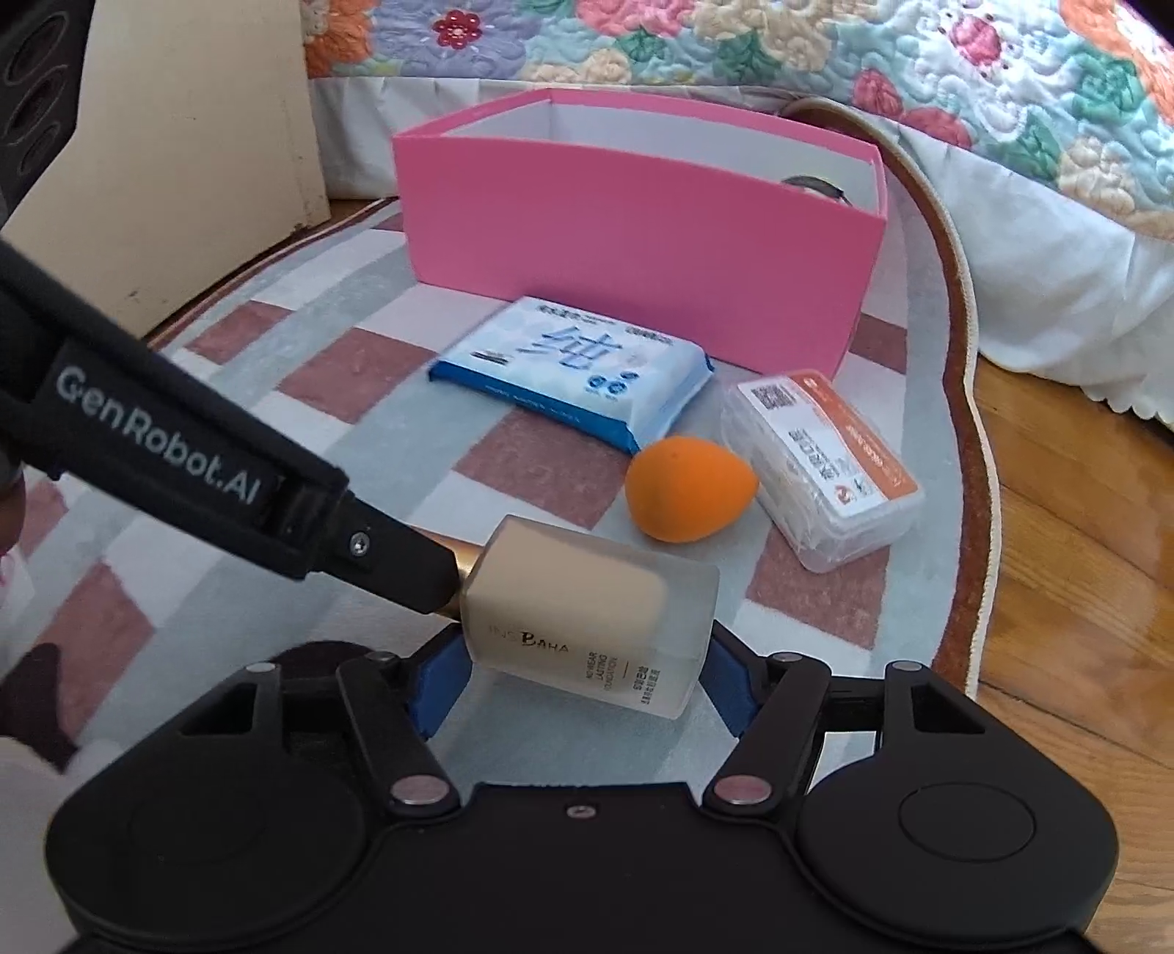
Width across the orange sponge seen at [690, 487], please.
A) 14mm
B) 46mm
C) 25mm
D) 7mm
B
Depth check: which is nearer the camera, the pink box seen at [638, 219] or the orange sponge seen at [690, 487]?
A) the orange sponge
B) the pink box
A
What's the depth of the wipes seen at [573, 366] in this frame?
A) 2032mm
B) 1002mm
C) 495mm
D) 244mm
D
